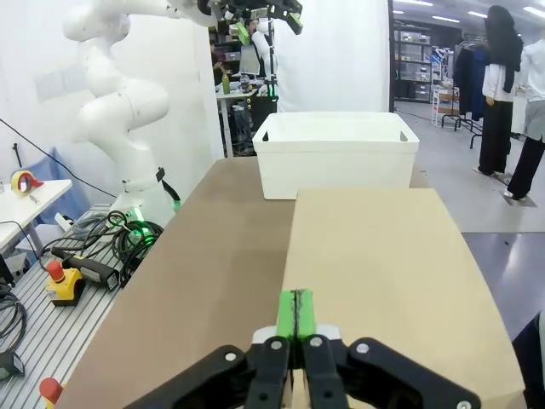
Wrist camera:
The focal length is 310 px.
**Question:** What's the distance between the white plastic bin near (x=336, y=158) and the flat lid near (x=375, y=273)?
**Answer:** 361 millimeters

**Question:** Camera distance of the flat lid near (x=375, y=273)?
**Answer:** 299 millimeters

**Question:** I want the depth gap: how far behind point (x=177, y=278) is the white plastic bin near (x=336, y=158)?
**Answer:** 117 millimeters

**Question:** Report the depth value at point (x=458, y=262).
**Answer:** 293 millimeters

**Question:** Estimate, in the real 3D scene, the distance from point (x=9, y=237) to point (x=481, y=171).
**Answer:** 3740 millimeters

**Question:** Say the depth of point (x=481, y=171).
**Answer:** 2766 millimeters

